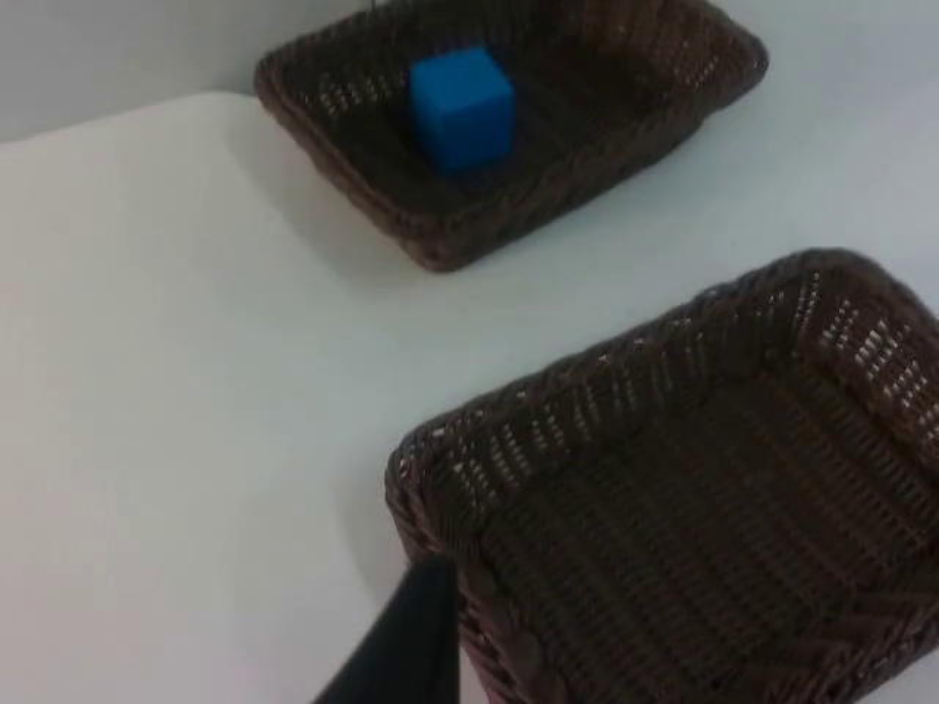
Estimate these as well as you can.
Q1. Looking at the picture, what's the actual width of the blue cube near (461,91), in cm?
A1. about 6.5 cm

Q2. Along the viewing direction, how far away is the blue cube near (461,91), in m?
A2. about 0.547 m

